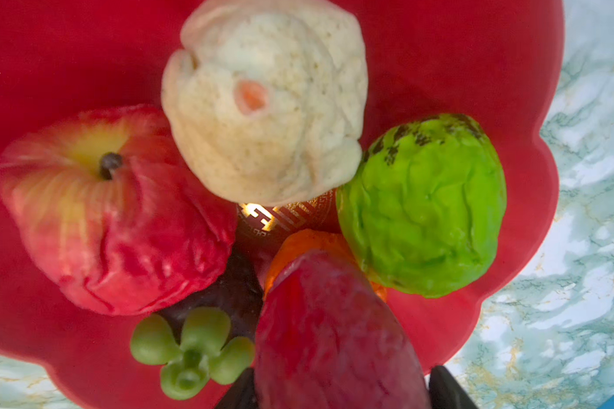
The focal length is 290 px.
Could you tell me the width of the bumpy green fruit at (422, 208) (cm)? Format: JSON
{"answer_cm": 6.2}

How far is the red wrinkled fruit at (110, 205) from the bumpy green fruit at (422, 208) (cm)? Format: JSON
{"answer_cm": 9.7}

